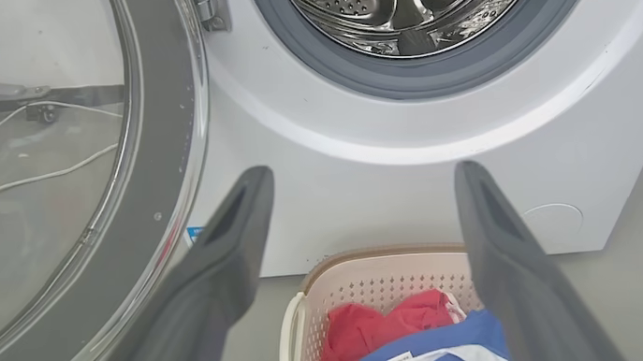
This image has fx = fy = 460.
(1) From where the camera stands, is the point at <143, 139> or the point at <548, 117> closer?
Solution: It's the point at <143, 139>.
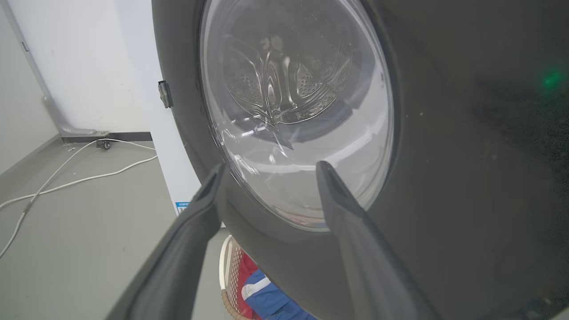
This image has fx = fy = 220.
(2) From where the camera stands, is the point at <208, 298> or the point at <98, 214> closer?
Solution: It's the point at <208, 298>.
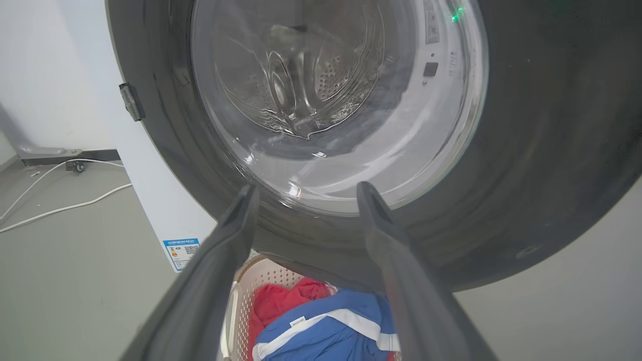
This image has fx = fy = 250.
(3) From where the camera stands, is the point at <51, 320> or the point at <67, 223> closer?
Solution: It's the point at <51, 320>.
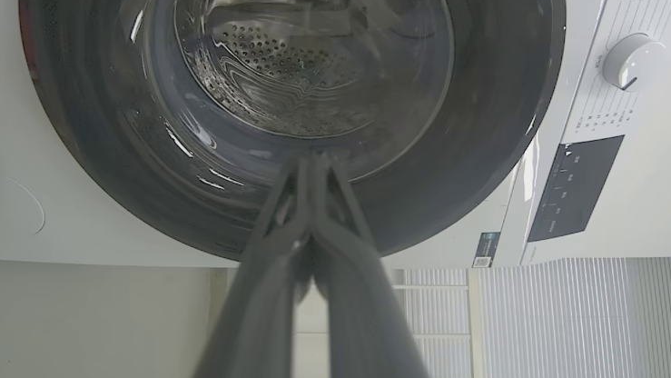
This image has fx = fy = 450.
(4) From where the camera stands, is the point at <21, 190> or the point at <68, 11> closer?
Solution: It's the point at <68, 11>.
